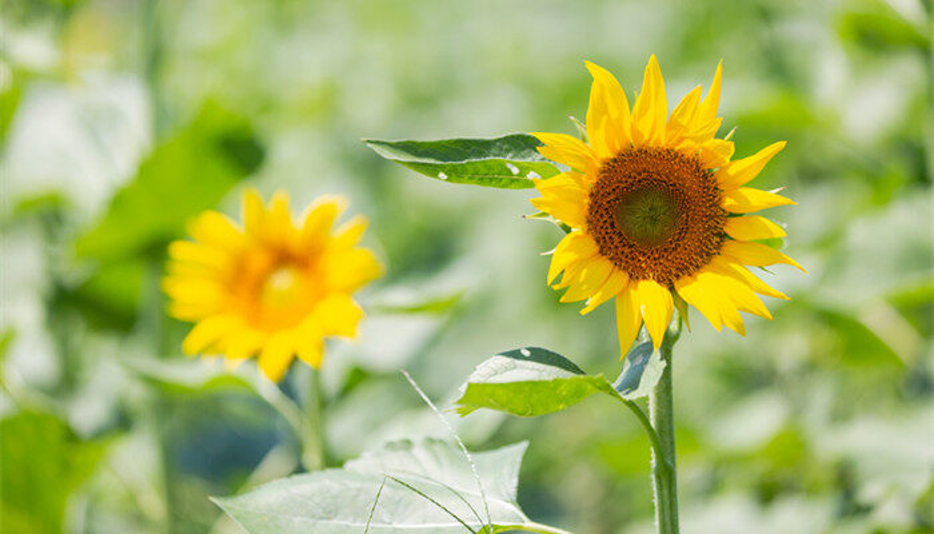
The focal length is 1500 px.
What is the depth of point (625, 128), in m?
0.80
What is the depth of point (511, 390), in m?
0.73
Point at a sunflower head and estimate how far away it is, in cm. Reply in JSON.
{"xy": [658, 211], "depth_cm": 81.7}
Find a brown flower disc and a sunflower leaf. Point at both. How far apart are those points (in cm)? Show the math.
Brown flower disc: at (655, 214), depth ≈ 81.5 cm
Sunflower leaf: at (473, 159), depth ≈ 78.8 cm
Offset across the image ≈ 10.3 cm
Depth offset = 81.5 − 78.8 = 2.7 cm
Total distance = √(offset across the image² + depth offset²) = √(10.3² + 2.7²) = 10.6 cm
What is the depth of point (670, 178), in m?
0.81
